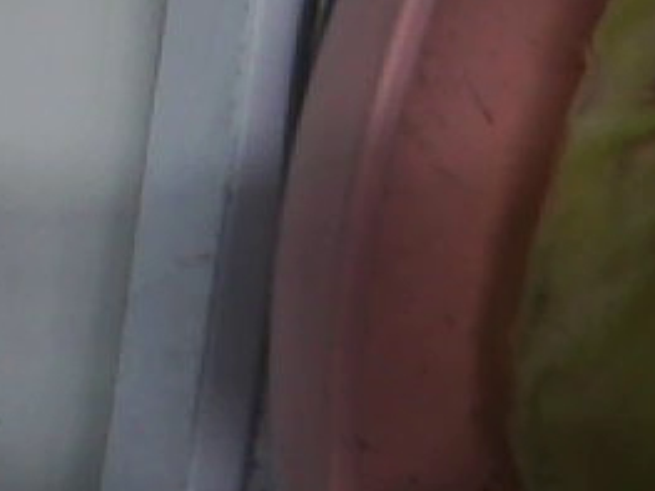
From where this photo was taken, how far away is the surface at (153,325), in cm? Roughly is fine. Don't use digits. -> Seventeen centimetres.
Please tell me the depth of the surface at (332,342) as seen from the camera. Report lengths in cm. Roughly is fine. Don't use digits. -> Twelve centimetres.
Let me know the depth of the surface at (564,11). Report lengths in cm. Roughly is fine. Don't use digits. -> Sixteen centimetres.
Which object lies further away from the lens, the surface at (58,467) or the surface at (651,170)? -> The surface at (58,467).
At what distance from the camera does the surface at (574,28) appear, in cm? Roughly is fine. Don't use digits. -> Sixteen centimetres.
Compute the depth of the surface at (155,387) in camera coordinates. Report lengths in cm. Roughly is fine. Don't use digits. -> Seventeen centimetres.
